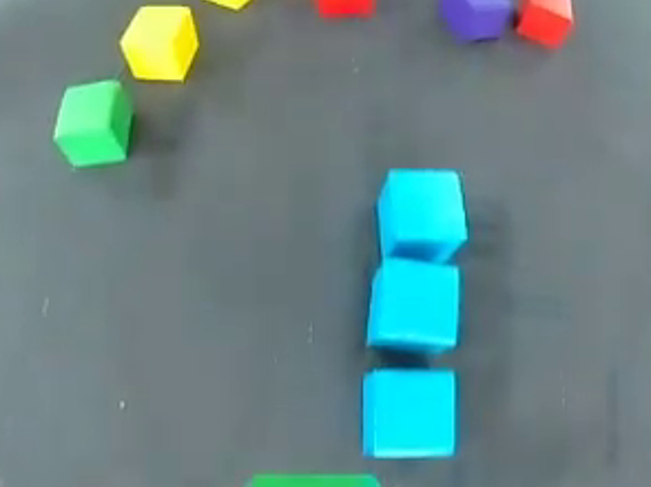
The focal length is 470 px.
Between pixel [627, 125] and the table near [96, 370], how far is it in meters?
0.326 metres
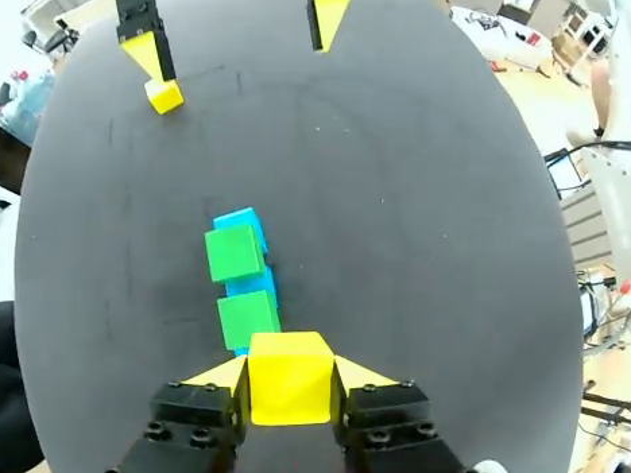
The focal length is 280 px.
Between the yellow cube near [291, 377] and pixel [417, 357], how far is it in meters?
0.146 metres
